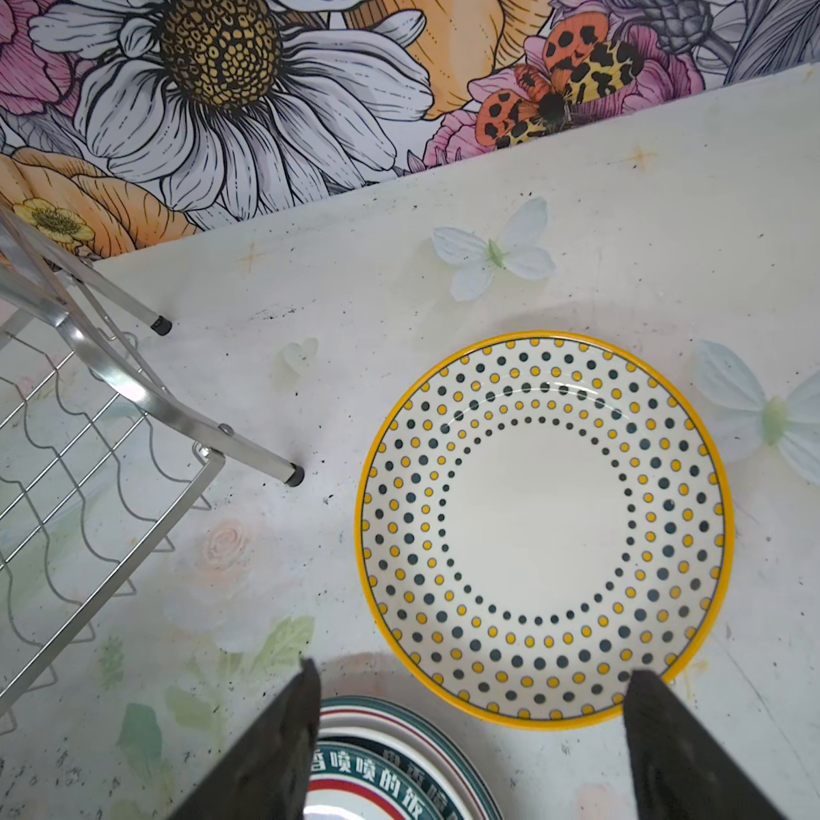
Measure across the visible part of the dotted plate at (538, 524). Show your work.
True size ≈ 20.8 cm
Edges: (384, 634), (701, 424)
Size in the image = √((701 - 384)² + (634 - 424)²) = 380 px
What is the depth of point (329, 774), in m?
0.262
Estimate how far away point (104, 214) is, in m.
0.479
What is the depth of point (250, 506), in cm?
36.7
